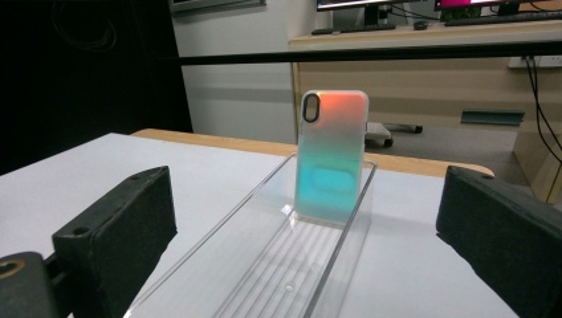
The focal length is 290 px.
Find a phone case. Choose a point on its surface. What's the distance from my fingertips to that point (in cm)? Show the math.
Where the fingertips would meet: at (302, 175), depth ~ 11.2 cm
Phone case: at (334, 109), depth ~ 30.6 cm
Ahead = object depth - fingertip depth = 30.6 - 11.2 = 19.4 cm
Right of the fingertips ~ 4.9 cm
Down from the fingertips ~ -5.9 cm
Distance = sqrt(ahead**2 + right**2 + down**2) = sqrt(19.4**2 + 4.9**2 + (-5.9)**2) = 20.9 cm
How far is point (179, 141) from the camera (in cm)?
68.6
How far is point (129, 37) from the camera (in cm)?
149.8
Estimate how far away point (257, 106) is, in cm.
172.0
